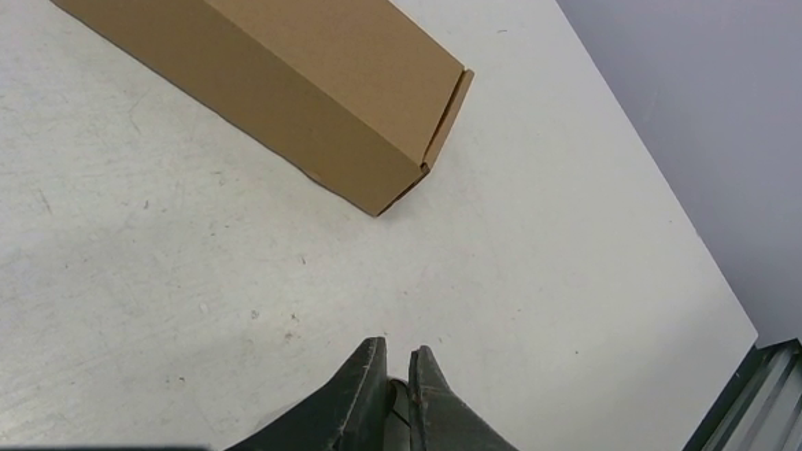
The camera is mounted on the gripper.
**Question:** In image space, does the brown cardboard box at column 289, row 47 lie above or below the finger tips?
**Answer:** above

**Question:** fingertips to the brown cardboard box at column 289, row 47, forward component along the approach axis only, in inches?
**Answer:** 5.8 in

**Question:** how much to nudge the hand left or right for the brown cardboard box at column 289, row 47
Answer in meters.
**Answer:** 0.051 m left

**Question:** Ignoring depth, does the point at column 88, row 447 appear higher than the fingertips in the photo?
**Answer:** no

